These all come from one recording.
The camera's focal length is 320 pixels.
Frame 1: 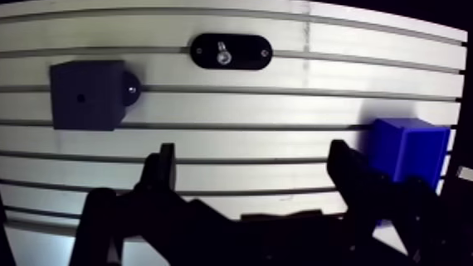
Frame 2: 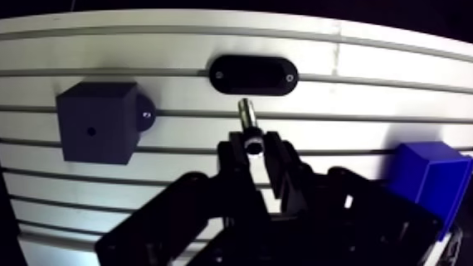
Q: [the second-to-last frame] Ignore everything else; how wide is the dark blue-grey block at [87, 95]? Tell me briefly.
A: Roughly 3.1in.
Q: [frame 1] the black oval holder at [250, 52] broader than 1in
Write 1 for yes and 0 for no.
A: 1
